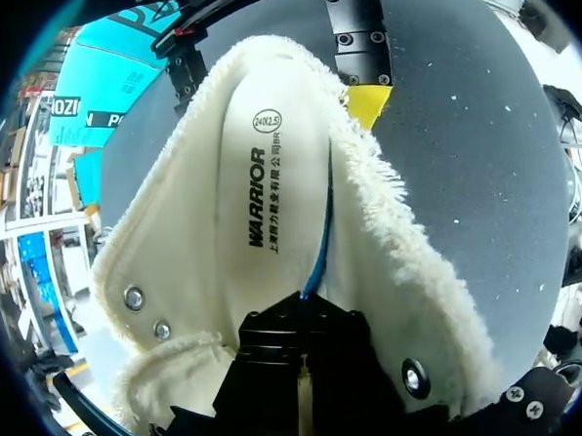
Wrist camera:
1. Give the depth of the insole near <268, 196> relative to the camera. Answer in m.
0.094 metres
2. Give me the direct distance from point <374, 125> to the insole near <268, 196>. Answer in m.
0.070 metres
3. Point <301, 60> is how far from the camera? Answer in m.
0.083 metres
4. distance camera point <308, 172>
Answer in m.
0.089 metres
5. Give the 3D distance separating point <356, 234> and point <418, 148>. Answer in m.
0.063 metres
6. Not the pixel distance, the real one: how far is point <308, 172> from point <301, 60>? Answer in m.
0.061 metres
